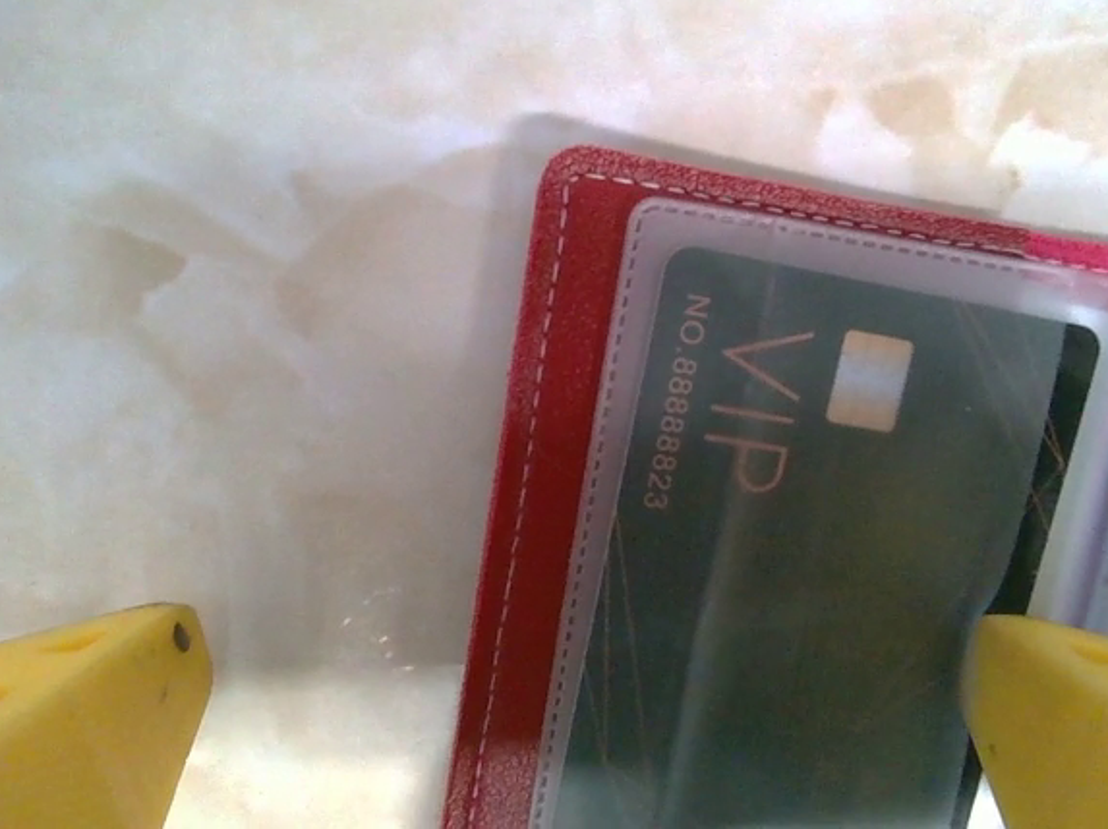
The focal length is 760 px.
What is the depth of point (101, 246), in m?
0.092
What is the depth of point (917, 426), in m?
0.091
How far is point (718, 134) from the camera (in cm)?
9.1
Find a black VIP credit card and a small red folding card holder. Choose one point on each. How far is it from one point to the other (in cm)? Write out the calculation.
Black VIP credit card: at (847, 457), depth ≈ 9.2 cm
Small red folding card holder: at (799, 408), depth ≈ 9.1 cm
Difference across the image ≈ 0.8 cm
Depth difference = 9.2 − 9.1 = 0.1 cm
Distance = √(difference across the image² + depth difference²) = √(0.8² + 0.1²) = 0.8 cm
